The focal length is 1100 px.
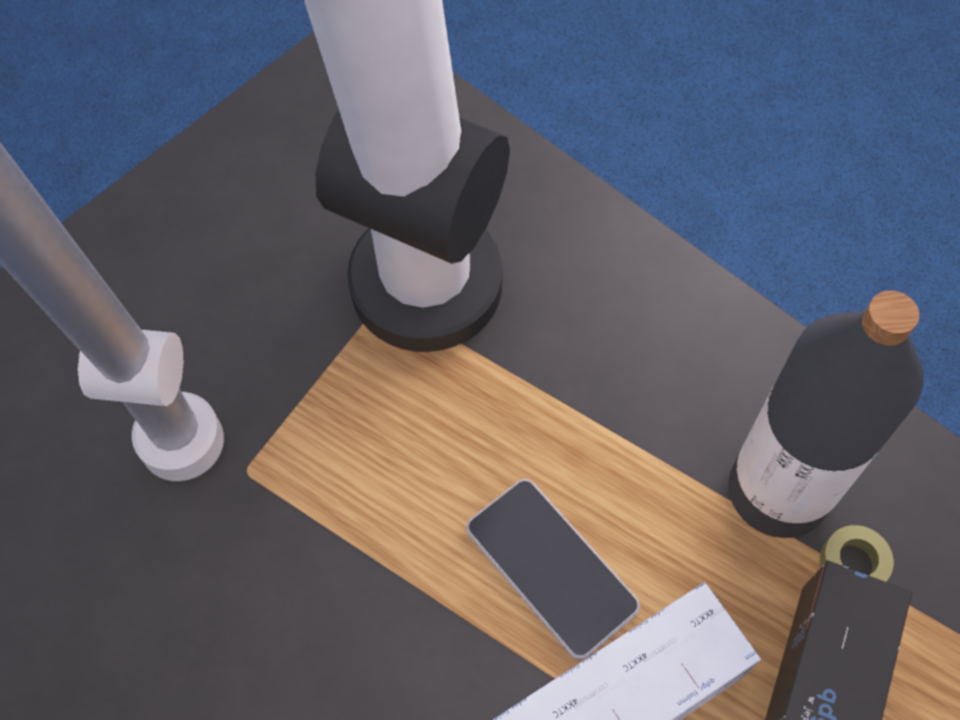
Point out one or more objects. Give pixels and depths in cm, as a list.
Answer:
- bottle [828,416]: 73.2 cm

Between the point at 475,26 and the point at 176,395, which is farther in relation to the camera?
the point at 475,26

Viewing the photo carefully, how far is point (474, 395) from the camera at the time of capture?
39.40 inches

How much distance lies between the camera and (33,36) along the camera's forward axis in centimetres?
228.0

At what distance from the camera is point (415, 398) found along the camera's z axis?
3.282ft

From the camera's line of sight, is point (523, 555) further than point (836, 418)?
Yes

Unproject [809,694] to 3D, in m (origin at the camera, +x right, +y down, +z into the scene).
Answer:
(0.239, 0.242, 0.800)

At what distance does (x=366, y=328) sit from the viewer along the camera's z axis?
1.034m

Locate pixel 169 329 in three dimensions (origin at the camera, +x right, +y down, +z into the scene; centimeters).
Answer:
(-29.2, -2.9, 103.7)

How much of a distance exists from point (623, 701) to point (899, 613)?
0.218 m

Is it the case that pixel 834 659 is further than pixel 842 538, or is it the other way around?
pixel 842 538

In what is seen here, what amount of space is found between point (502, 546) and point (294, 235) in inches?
14.87

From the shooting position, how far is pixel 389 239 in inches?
36.10

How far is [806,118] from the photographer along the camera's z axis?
215.4 cm

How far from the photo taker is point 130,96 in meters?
2.204

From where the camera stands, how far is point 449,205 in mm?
833

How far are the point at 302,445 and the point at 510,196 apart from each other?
0.327 meters

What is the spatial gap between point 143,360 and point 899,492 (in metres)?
0.637
